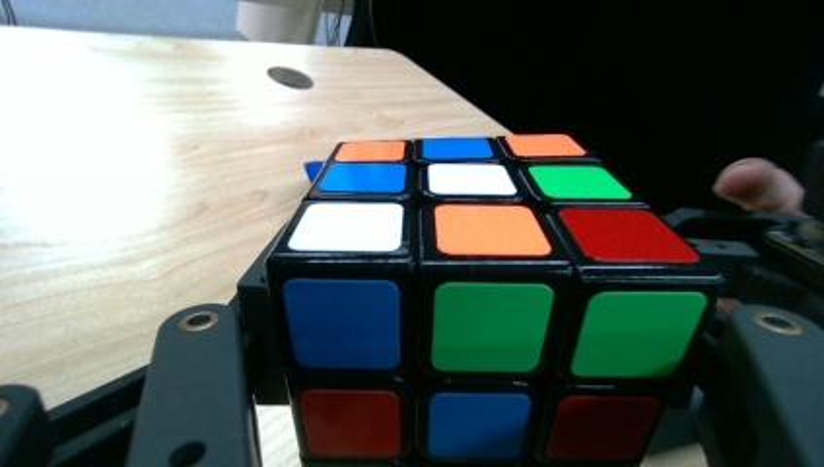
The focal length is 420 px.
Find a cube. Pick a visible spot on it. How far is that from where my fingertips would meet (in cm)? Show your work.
Where the fingertips would meet: pixel (448, 240), depth ≈ 11.2 cm
Cube: pixel (486, 292), depth ≈ 6.2 cm
Ahead = object depth - fingertip depth = 6.2 - 11.2 = -5.0 cm
Right of the fingertips ≈ 0.1 cm
Down from the fingertips ≈ 0.7 cm
Straight-line distance = √(ahead² + right² + down²) = √((-5.0)² + 0.1² + 0.7²) = 5.0 cm
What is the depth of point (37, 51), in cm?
32.3
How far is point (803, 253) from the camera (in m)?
0.139
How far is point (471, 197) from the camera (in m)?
0.078
